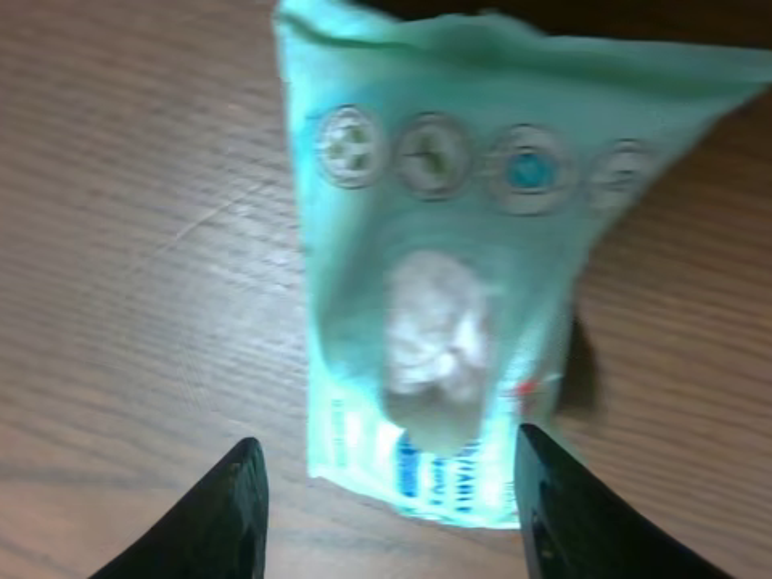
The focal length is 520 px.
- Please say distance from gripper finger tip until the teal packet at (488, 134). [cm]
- 6.5cm.
